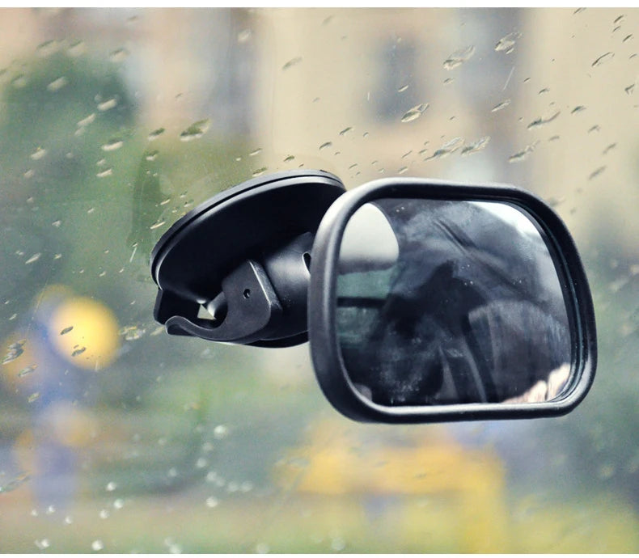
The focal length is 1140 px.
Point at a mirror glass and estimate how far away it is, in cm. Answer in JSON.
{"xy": [450, 305], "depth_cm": 32.0}
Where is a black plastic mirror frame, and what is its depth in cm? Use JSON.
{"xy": [461, 411], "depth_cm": 30.1}
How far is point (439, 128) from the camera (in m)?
0.42
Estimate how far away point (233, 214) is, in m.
0.36
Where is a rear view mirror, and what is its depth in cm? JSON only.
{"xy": [391, 293], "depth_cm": 30.6}
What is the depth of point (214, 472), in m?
0.42
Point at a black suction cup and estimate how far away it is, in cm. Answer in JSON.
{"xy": [244, 261], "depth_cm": 36.8}
